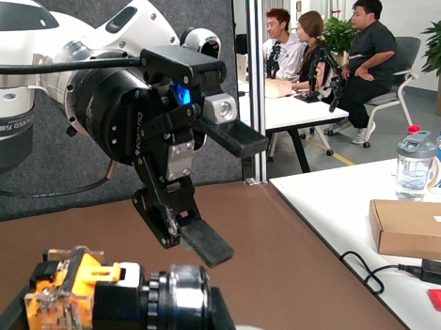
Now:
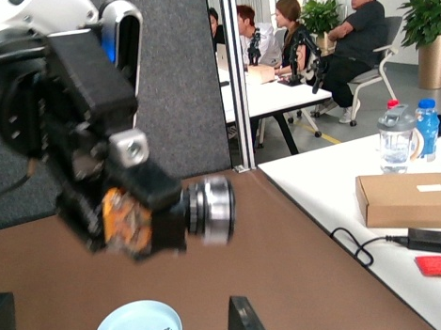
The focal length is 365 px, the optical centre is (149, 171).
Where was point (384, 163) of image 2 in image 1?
[400, 188]
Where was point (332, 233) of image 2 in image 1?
[342, 256]
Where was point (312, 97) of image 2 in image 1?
[328, 115]
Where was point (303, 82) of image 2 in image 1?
[319, 99]
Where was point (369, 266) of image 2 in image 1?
[378, 294]
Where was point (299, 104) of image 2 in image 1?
[314, 121]
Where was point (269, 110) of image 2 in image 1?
[284, 124]
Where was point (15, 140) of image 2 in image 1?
moved
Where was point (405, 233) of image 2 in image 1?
[419, 264]
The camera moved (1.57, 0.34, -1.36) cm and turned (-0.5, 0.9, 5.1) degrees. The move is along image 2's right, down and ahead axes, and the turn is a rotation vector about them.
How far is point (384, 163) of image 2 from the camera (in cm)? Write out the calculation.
In image 1: (400, 188)
Lens distortion: small
Without the rotation = (400, 188) rotated by (0.5, -0.9, -5.1) degrees = (392, 163)
Parallax in x = 392 - 384 = 8 px, too small to triangulate
Depth by eye ≈ 110.6 cm
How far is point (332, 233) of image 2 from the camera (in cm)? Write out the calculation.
In image 1: (342, 256)
Lens distortion: small
Without the rotation = (342, 256) rotated by (0.5, -0.9, -5.1) degrees = (341, 235)
Parallax in x = 341 - 332 = 9 px, too small to triangulate
Depth by eye ≈ 91.5 cm
